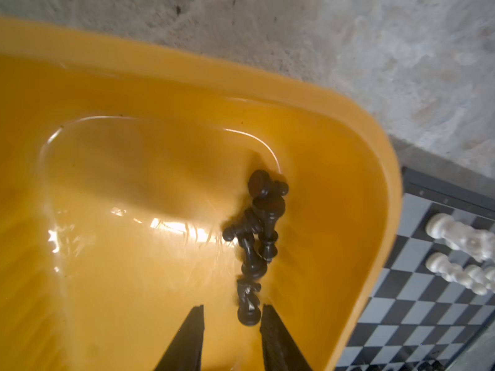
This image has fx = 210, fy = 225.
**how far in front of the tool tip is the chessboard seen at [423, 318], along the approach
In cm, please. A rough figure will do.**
7 cm

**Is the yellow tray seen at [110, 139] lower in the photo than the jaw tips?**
No

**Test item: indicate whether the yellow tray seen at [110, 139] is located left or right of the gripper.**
Left

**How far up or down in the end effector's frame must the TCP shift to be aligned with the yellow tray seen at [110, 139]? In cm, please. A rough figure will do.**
Up by 7 cm

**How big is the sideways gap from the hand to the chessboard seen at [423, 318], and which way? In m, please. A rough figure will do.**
Right by 0.19 m

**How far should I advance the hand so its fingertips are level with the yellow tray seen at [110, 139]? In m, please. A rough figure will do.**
0.04 m

